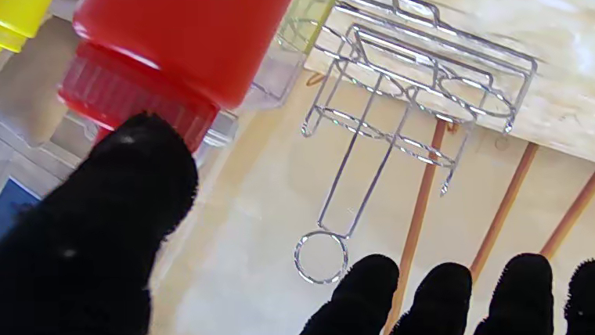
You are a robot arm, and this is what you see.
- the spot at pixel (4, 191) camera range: 679 millimetres
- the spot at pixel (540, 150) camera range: 412 millimetres
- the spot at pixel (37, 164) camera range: 668 millimetres
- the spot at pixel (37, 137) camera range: 686 millimetres
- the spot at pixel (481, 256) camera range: 416 millimetres
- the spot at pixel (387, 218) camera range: 471 millimetres
